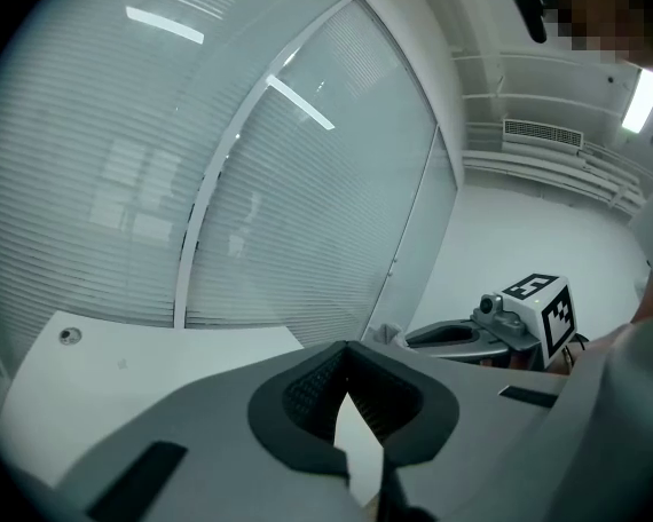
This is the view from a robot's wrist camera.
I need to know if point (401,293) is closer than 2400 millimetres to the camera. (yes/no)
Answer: Yes.
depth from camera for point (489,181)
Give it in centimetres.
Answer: I'd estimate 149 centimetres.
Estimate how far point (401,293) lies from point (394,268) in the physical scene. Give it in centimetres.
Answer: It's about 35 centimetres.
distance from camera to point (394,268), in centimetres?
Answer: Maybe 112 centimetres.
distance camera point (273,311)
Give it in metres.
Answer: Looks like 0.65 metres.
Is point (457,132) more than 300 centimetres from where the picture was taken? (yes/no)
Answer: No.
